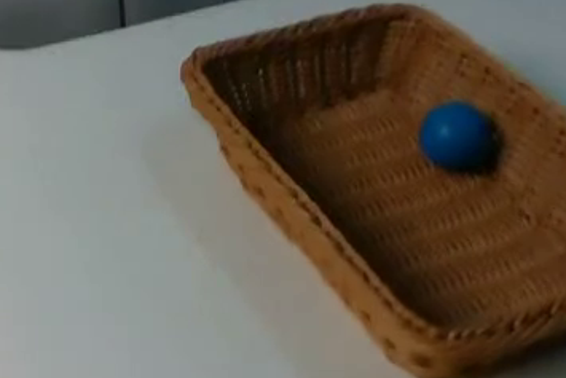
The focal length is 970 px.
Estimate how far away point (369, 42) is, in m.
0.699
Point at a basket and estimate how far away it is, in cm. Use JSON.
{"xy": [461, 268], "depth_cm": 58.1}
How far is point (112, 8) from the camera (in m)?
0.859
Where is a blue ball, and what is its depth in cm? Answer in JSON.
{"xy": [458, 133], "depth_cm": 62.9}
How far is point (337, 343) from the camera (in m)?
0.544
